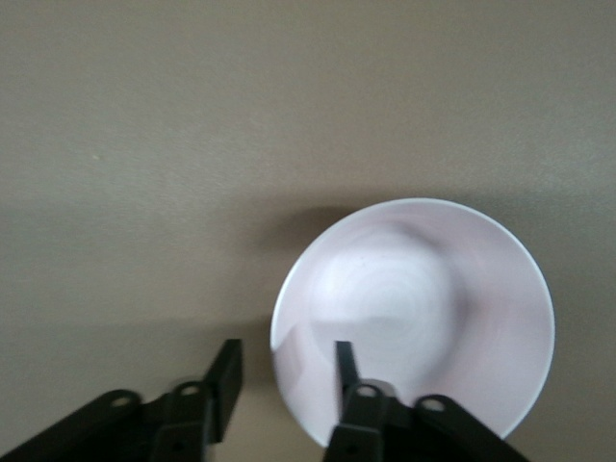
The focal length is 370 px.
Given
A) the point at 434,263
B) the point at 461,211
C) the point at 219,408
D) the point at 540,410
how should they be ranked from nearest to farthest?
the point at 219,408 < the point at 461,211 < the point at 434,263 < the point at 540,410

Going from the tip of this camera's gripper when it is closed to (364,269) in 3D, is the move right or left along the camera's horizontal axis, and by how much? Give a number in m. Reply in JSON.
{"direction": "right", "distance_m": 0.037}

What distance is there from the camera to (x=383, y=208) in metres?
0.15

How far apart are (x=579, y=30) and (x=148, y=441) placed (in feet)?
0.86

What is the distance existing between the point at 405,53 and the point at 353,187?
73mm

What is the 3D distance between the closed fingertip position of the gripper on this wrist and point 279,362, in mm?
11

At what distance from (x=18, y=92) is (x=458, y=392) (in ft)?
0.86

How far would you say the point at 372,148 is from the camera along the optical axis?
192mm

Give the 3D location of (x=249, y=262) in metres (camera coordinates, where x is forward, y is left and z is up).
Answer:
(0.194, 0.032, -0.014)

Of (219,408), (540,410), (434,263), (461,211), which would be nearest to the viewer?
(219,408)

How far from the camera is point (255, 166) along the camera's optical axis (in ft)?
0.62

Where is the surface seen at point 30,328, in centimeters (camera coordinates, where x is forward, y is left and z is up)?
(19.2, 14.6, -4.9)

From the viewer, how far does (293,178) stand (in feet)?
0.63

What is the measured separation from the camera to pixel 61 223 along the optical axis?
18.9cm

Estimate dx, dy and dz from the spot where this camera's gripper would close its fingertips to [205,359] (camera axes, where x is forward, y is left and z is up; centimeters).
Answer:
(3.3, 4.6, -0.4)

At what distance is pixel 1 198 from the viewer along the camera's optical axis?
0.19 meters

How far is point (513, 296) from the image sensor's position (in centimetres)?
16.9

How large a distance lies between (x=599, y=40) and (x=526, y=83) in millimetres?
43

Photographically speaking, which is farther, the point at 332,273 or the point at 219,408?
the point at 332,273

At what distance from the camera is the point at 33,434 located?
0.20m

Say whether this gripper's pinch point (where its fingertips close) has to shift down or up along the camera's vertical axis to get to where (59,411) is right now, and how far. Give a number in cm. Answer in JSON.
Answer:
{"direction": "down", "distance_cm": 3.2}

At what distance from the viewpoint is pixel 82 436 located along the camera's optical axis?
3.71 inches

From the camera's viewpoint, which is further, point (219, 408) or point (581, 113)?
point (581, 113)

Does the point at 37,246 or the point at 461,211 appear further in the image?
the point at 37,246

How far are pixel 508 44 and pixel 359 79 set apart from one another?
0.261 ft

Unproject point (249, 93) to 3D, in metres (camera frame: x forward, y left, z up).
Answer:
(0.187, 0.031, 0.071)

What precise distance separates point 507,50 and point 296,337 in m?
0.18
